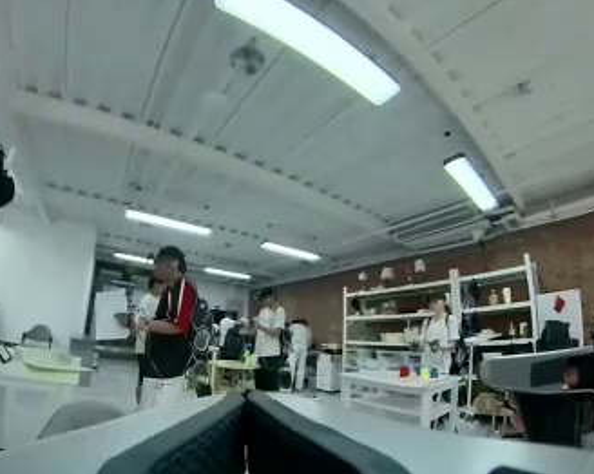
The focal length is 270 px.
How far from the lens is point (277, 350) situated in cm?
305.4

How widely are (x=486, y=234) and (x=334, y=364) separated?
315.2 centimetres

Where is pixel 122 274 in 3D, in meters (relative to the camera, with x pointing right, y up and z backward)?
(-2.823, -0.590, -3.842)

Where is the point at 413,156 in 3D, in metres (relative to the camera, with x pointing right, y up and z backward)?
(1.235, 0.840, -2.848)

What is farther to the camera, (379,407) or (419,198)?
(419,198)

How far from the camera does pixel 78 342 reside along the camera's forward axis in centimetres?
289.3

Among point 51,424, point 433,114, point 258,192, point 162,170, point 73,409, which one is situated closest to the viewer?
point 51,424

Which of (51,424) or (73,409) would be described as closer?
(51,424)

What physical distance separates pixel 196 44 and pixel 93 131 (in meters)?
1.250

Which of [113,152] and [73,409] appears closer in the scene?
[73,409]

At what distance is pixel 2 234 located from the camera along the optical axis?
2610 mm

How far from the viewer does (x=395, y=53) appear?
67.85 inches

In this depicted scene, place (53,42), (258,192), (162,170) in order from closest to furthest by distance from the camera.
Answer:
(53,42), (162,170), (258,192)

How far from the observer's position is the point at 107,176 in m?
2.932

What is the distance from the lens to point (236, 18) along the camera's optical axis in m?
1.454

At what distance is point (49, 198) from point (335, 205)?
4252mm

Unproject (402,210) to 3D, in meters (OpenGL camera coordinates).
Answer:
(1.554, 0.389, -4.054)

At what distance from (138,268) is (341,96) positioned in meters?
3.897

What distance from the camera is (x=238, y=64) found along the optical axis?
138.1 centimetres

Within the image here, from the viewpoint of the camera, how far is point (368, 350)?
4.079 metres

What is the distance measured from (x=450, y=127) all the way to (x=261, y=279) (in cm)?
386.2

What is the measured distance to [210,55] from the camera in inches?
66.29

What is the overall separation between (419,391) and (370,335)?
302.2cm
